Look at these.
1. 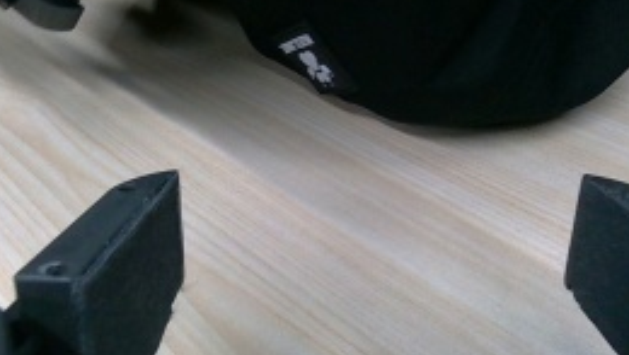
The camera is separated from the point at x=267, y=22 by 18cm.
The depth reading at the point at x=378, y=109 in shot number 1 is 19cm.
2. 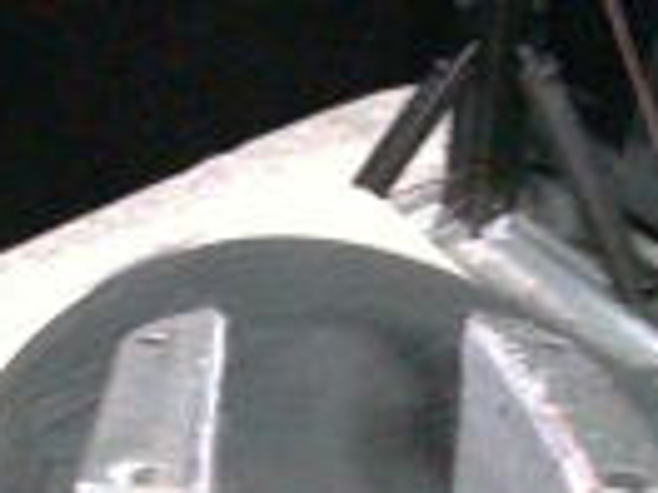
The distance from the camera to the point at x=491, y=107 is 141cm.
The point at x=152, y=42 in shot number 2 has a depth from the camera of 114cm.
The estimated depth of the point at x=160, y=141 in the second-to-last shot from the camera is 20cm.
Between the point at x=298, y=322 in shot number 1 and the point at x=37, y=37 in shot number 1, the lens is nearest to the point at x=298, y=322 in shot number 1.
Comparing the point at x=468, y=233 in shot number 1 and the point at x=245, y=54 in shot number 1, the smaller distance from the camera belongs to the point at x=468, y=233 in shot number 1.
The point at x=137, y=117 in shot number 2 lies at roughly 117cm from the camera.
